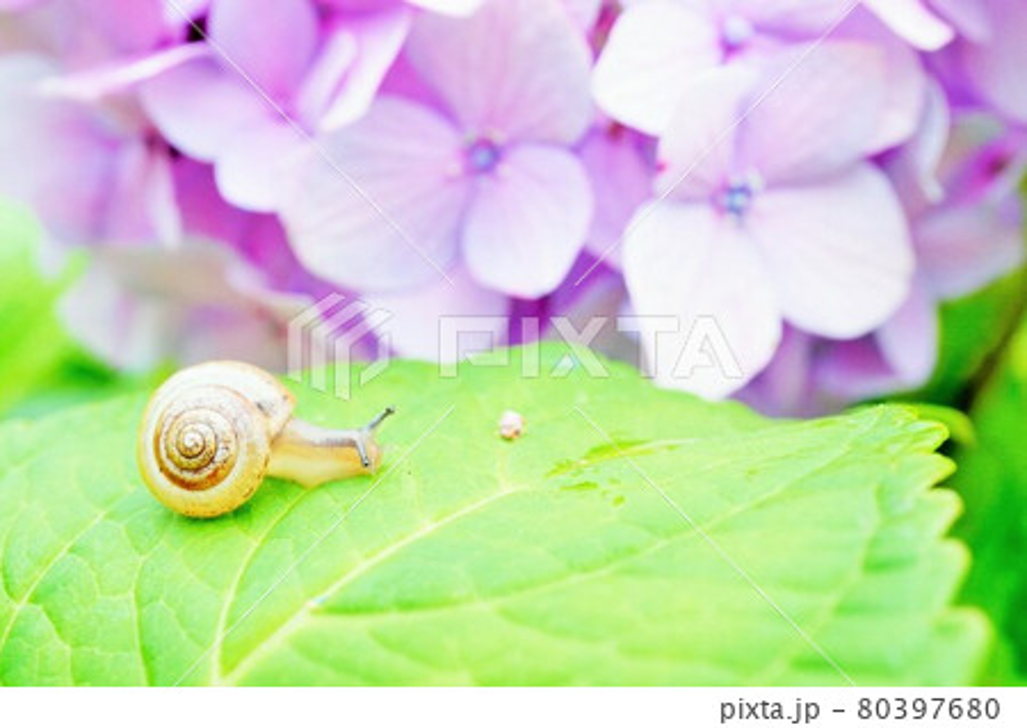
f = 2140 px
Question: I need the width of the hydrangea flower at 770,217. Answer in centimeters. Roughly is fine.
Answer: 4

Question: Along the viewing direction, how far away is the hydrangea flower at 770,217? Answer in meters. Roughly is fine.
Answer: 0.24

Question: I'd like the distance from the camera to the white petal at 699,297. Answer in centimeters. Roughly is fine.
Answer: 24

